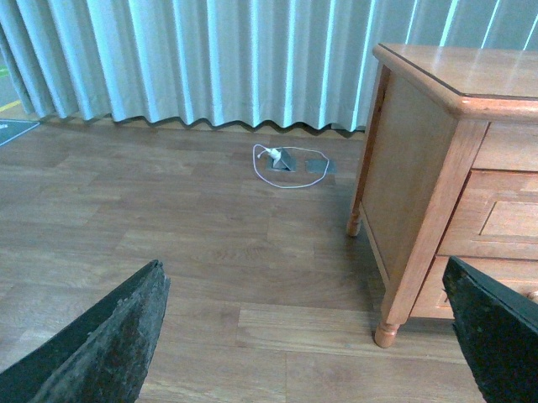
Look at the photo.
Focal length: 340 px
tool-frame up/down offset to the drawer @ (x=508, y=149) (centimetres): 8 down
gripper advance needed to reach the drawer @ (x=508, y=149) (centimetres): 32
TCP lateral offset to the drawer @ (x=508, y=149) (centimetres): 29 right
